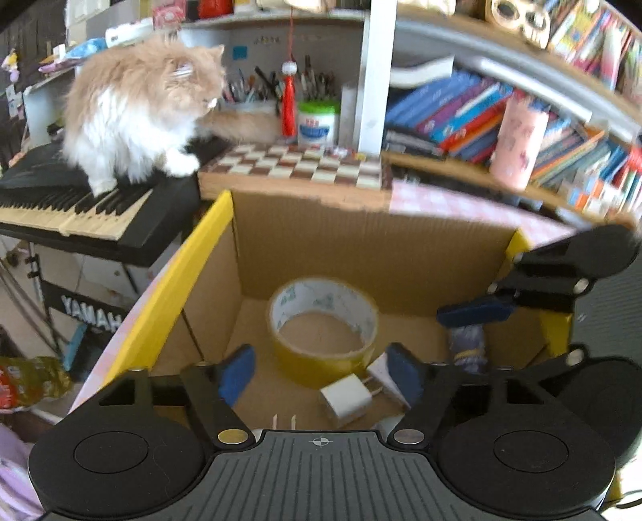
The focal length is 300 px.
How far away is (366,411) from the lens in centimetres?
20.5

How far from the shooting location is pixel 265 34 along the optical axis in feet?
1.944

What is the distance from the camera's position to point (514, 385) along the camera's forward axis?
75 millimetres

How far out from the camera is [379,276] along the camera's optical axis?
9.82 inches

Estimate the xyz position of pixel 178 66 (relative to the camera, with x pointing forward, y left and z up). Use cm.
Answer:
(30.8, 20.3, 29.5)

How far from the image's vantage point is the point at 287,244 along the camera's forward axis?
0.780 ft

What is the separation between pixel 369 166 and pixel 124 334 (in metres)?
0.397

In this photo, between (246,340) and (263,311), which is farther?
(263,311)

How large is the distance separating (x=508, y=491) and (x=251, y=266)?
245 millimetres

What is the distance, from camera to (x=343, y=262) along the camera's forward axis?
24.3cm

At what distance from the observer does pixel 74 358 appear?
0.822 meters

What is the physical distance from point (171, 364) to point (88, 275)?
51.17 inches

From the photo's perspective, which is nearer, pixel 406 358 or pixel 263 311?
pixel 406 358

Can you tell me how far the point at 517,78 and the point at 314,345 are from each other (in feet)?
1.906

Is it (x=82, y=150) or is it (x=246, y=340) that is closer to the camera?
(x=246, y=340)

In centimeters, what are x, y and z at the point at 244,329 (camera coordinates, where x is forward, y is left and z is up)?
(26.0, 7.0, -4.8)

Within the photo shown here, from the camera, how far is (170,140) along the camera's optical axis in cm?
37.4

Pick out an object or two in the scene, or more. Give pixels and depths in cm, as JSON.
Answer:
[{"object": "white USB charger", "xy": [348, 400], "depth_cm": 19.0}, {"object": "piano keyboard", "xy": [80, 208], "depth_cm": 38.3}, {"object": "cardboard box", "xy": [361, 248], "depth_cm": 23.2}]
